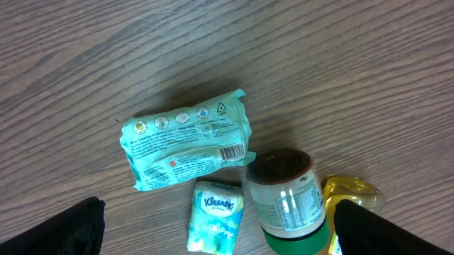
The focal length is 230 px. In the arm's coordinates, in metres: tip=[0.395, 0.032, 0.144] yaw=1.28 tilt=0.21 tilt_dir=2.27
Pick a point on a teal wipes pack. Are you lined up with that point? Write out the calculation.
Teal wipes pack: pixel (218, 202)
Spot straight below the gripper: (210, 129)
Error right in the picture ≈ 0.007 m
Error up in the picture ≈ -0.075 m
Picture right, in the arm's axes = (cos(yaw), sin(yaw)) = (cos(1.28), sin(1.28)) = (0.287, 0.958)
Picture up, in the arm's axes = (-sin(yaw), cos(yaw)) = (-0.958, 0.287)
Move = error right × picture right + error up × picture up = 0.007 × (0.287, 0.958) + (-0.075) × (-0.958, 0.287) = (0.074, -0.015) m
Goal = tip + move = (0.395, 0.032) + (0.074, -0.015) = (0.469, 0.017) m
Distance to move = √(0.074² + (-0.015)²) = 0.076 m
Lined up (within 0.02 m)? 0.076 ≥ 0.02, so no
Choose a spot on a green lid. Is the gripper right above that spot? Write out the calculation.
Green lid: pixel (311, 241)
Spot straight below the gripper: (210, 129)
Error right in the picture ≈ 0.088 m
Error up in the picture ≈ -0.096 m
Picture right, in the arm's axes = (cos(yaw), sin(yaw)) = (cos(1.28), sin(1.28)) = (0.287, 0.958)
Picture up, in the arm's axes = (-sin(yaw), cos(yaw)) = (-0.958, 0.287)
Move = error right × picture right + error up × picture up = 0.088 × (0.287, 0.958) + (-0.096) × (-0.958, 0.287) = (0.117, 0.057) m
Goal = tip + move = (0.395, 0.032) + (0.117, 0.057) = (0.512, 0.089) m
Distance to move = √(0.117² + 0.057²) = 0.130 m
Lined up (within 0.02 m)? 0.130 ≥ 0.02, so no
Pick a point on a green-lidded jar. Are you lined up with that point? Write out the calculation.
Green-lidded jar: pixel (282, 179)
Spot straight below the gripper: (210, 129)
Error right in the picture ≈ 0.058 m
Error up in the picture ≈ -0.035 m
Picture right, in the arm's axes = (cos(yaw), sin(yaw)) = (cos(1.28), sin(1.28)) = (0.287, 0.958)
Picture up, in the arm's axes = (-sin(yaw), cos(yaw)) = (-0.958, 0.287)
Move = error right × picture right + error up × picture up = 0.058 × (0.287, 0.958) + (-0.035) × (-0.958, 0.287) = (0.050, 0.046) m
Goal = tip + move = (0.395, 0.032) + (0.050, 0.046) = (0.445, 0.078) m
Distance to move = √(0.050² + 0.046²) = 0.068 m
Lined up (within 0.02 m)? 0.068 ≥ 0.02, so no
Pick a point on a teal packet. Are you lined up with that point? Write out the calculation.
Teal packet: pixel (185, 142)
Spot straight below the gripper: (210, 129)
Error right in the picture ≈ -0.023 m
Error up in the picture ≈ -0.012 m
Picture right, in the arm's axes = (cos(yaw), sin(yaw)) = (cos(1.28), sin(1.28)) = (0.287, 0.958)
Picture up, in the arm's axes = (-sin(yaw), cos(yaw)) = (-0.958, 0.287)
Move = error right × picture right + error up × picture up = -0.023 × (0.287, 0.958) + (-0.012) × (-0.958, 0.287) = (0.005, -0.025) m
Goal = tip + move = (0.395, 0.032) + (0.005, -0.025) = (0.400, 0.007) m
Distance to move = √(0.005² + (-0.025)²) = 0.025 m
Lined up (within 0.02 m)? 0.025 ≥ 0.02, so no
